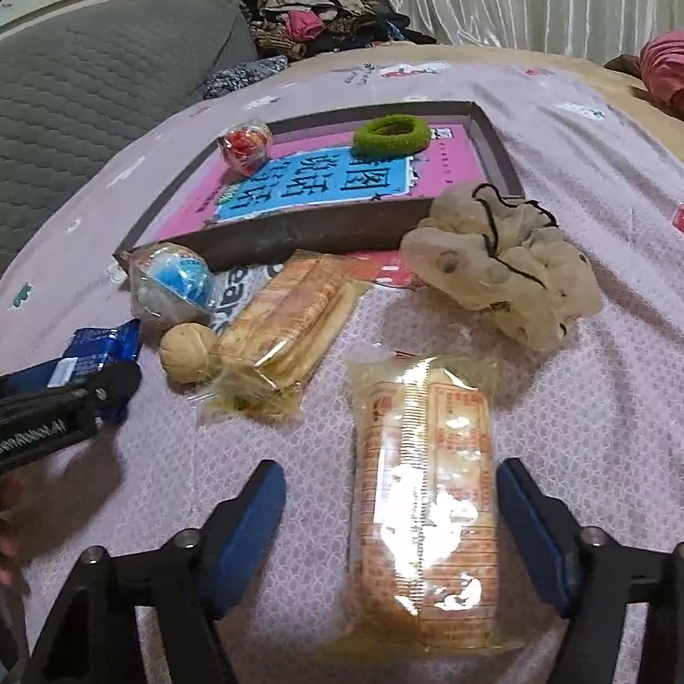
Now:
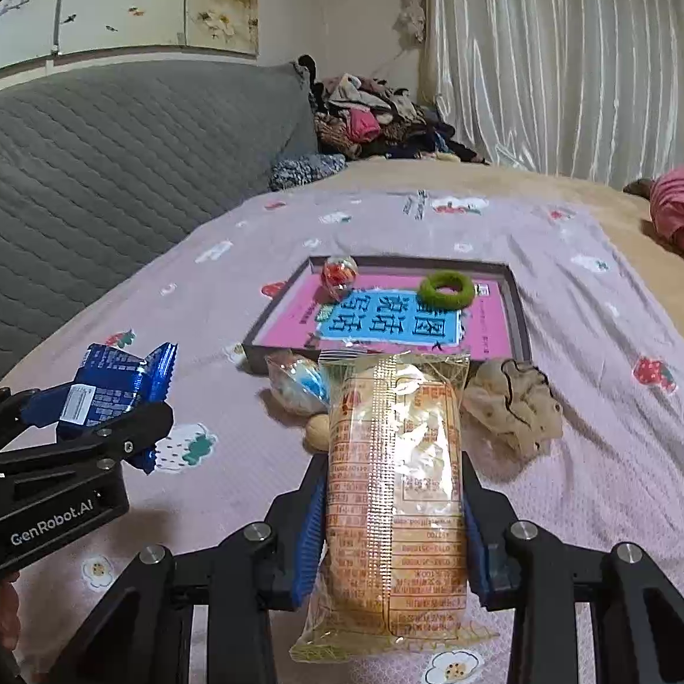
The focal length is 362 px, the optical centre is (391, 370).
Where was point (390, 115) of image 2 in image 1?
[334, 11]
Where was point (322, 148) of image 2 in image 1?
[261, 54]
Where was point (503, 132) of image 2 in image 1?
[464, 18]
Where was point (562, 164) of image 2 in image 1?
[533, 45]
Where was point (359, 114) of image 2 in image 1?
[299, 14]
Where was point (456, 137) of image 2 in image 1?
[411, 26]
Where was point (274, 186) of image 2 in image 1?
[208, 98]
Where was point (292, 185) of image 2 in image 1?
[227, 92]
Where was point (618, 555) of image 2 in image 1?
on the gripper
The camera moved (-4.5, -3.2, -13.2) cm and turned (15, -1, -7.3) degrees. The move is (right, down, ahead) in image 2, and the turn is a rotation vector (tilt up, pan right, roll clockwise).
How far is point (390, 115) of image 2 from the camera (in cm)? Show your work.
Same point in image 1: (334, 11)
Lens distortion: too large to triangulate
Estimated depth ≈ 161.8 cm
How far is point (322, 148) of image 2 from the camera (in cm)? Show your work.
Same point in image 1: (261, 54)
Lens distortion: too large to triangulate
Estimated depth ≈ 158.0 cm
